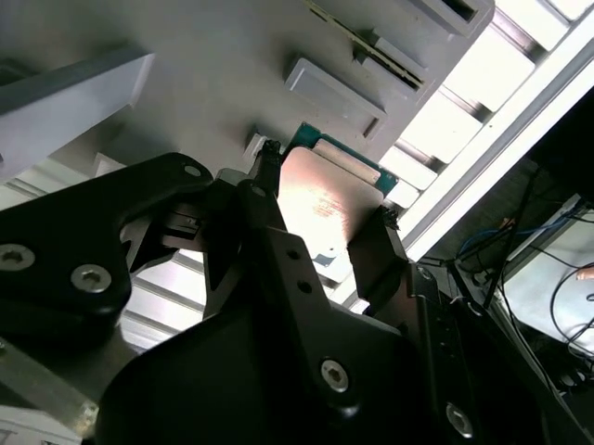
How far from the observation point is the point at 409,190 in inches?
9.75

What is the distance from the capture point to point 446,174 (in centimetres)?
24.1

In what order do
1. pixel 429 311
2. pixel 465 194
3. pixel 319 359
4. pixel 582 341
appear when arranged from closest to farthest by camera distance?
pixel 319 359 → pixel 429 311 → pixel 465 194 → pixel 582 341

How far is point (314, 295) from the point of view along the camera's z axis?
7.8cm

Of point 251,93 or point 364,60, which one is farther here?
point 251,93

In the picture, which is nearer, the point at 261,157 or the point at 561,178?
the point at 261,157

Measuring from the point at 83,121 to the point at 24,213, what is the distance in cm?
10.7

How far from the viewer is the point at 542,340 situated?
1.488m

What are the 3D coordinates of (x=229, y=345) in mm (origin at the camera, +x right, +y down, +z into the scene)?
(-12, 23, 68)

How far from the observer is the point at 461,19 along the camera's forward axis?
0.165m

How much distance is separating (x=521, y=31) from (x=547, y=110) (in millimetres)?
51

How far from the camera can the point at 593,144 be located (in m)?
0.932

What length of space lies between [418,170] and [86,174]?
215 mm

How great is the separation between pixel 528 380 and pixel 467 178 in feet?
0.582

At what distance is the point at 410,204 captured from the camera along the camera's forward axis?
0.253 m

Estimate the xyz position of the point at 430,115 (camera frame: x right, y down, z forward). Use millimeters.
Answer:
(81, -63, 220)

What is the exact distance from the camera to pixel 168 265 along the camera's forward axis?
28.4cm

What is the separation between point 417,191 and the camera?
0.248 m

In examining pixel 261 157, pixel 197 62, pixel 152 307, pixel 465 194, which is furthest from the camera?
pixel 152 307

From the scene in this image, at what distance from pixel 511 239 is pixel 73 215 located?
48.51 inches

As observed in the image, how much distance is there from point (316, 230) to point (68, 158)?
17.7 centimetres

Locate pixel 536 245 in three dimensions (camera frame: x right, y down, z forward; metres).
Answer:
(0.761, 0.077, 1.150)

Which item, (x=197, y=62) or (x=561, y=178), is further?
(x=561, y=178)
